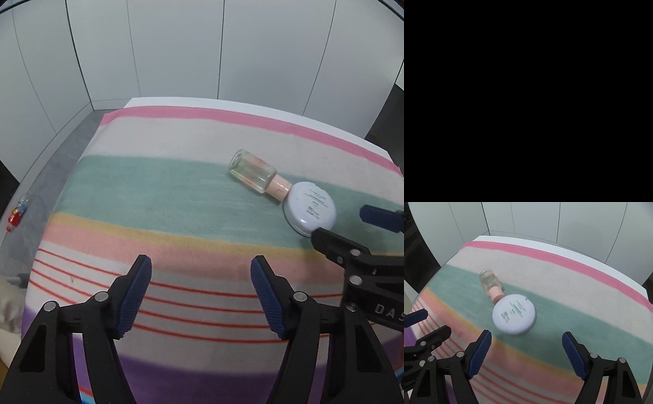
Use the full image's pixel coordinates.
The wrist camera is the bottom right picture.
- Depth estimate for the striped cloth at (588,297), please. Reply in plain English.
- Depth: 6.4 inches.
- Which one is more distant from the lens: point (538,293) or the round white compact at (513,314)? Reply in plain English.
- Point (538,293) is the more distant one.
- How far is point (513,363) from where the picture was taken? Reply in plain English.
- Estimated at 4.8 inches.
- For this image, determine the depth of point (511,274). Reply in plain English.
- Estimated at 7.6 inches.
